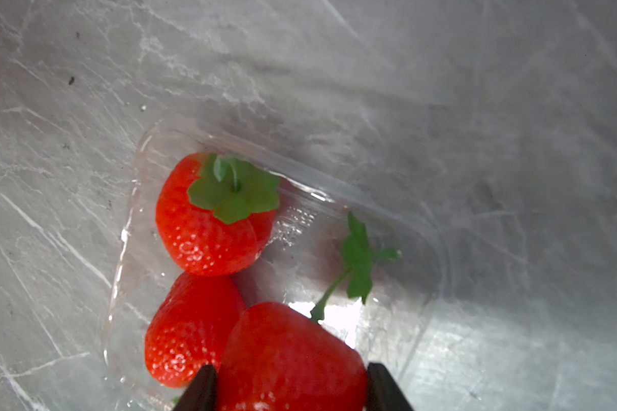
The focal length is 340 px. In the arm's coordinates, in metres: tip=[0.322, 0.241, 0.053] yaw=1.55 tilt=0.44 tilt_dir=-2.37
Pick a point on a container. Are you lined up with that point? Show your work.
Container: pixel (297, 266)
Going straight down, the gripper lands at: (294, 382)
Error right in the picture ≈ -0.012 m
Error up in the picture ≈ 0.016 m
Picture right, in the arm's axes = (cos(yaw), sin(yaw)) = (cos(1.55), sin(1.55)) = (0.021, 1.000)
Picture up, in the arm's axes = (-sin(yaw), cos(yaw)) = (-1.000, 0.021)
Move = error right * picture right + error up * picture up = -0.012 * (0.021, 1.000) + 0.016 * (-1.000, 0.021) = (-0.016, -0.012) m
Goal = tip + move = (0.322, 0.241) + (-0.016, -0.012) = (0.306, 0.229) m
Length of the move = sqrt((-0.016)^2 + (-0.012)^2) = 0.02000 m
Lined up (within 0.02 m)? 0.02000 >= 0.02, so no
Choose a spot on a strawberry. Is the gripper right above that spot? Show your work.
Strawberry: pixel (219, 196)
Going straight down, the gripper lands at: (294, 382)
Error right in the picture ≈ -0.028 m
Error up in the picture ≈ 0.046 m
Picture right, in the arm's axes = (cos(yaw), sin(yaw)) = (cos(1.55), sin(1.55)) = (0.021, 1.000)
Picture up, in the arm's axes = (-sin(yaw), cos(yaw)) = (-1.000, 0.021)
Move = error right * picture right + error up * picture up = -0.028 * (0.021, 1.000) + 0.046 * (-1.000, 0.021) = (-0.047, -0.027) m
Goal = tip + move = (0.322, 0.241) + (-0.047, -0.027) = (0.275, 0.214) m
Length of the move = sqrt((-0.047)^2 + (-0.027)^2) = 0.054 m
Lined up (within 0.02 m)? 0.054 >= 0.02, so no
